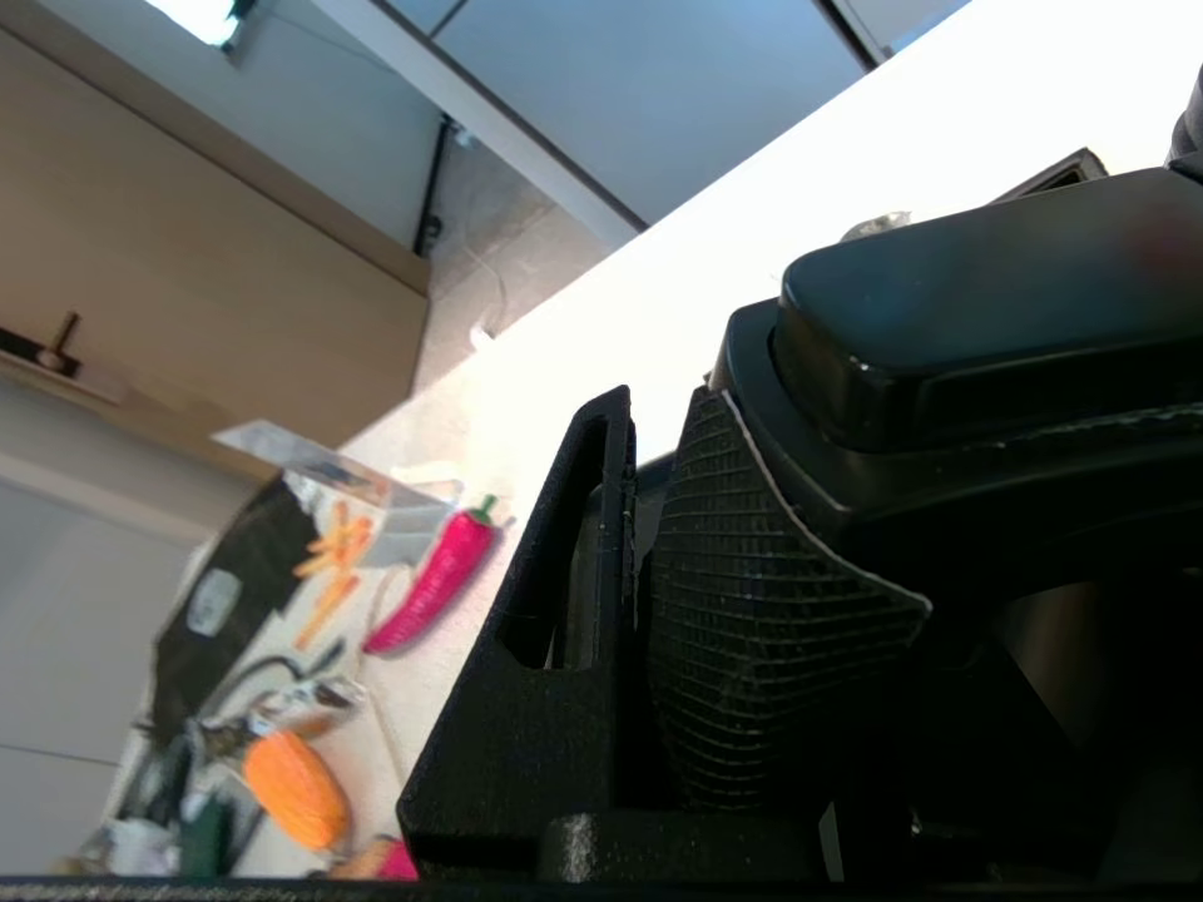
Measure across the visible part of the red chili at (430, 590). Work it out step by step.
Actual span ~ 14.3 cm
Endpoints: (387, 652), (495, 498)
Span in the image = sqrt((495 - 387)**2 + (652 - 498)**2) = 188 px
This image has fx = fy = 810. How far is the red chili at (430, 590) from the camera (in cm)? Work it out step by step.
Depth = focal length * actual span / span in the image = 810 * 14.3 / 188 = 61.6 cm
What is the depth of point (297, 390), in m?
2.620
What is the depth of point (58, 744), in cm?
166.2
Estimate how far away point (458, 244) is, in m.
3.225
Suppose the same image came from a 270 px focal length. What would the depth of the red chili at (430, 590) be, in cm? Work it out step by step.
Depth = focal length * actual span / span in the image = 270 * 14.3 / 188 = 20.5 cm
